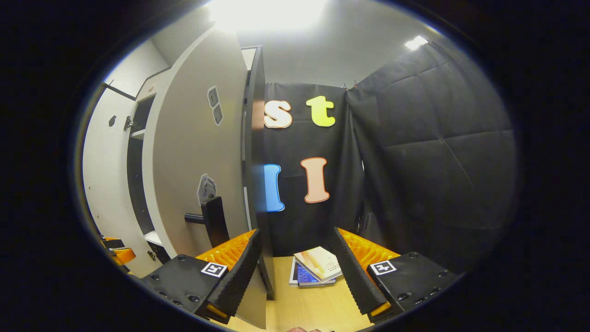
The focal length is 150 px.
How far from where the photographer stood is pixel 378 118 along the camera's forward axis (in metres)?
0.66

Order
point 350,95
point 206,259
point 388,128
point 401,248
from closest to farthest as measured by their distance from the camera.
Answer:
point 206,259
point 401,248
point 388,128
point 350,95

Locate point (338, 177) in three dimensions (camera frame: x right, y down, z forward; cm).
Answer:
(26.0, 5.8, 86.1)

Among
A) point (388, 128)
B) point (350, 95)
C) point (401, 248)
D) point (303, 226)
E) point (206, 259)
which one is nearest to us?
point (206, 259)

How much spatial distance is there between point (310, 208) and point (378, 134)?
0.59 meters

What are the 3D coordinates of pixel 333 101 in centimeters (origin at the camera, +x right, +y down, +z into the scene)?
(27.6, -55.4, 93.1)

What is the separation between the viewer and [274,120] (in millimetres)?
813

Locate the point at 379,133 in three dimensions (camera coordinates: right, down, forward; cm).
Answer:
(44.2, -21.3, 66.8)

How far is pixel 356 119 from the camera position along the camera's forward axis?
85.4cm

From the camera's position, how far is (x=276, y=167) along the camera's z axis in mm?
740

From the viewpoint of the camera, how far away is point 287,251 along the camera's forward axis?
28.94 inches

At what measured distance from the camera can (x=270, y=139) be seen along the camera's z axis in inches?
31.07

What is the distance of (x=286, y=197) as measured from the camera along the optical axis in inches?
30.08

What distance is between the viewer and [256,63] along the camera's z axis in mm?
293

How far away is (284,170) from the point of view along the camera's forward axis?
781 millimetres

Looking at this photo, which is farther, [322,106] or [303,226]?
[322,106]

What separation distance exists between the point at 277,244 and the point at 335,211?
0.41 metres

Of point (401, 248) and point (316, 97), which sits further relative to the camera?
point (316, 97)

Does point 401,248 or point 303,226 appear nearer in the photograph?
point 401,248

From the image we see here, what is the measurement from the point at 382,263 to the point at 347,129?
3.164 ft

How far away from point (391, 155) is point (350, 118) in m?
0.45

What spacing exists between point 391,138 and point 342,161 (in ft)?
1.15

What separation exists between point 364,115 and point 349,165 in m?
0.37
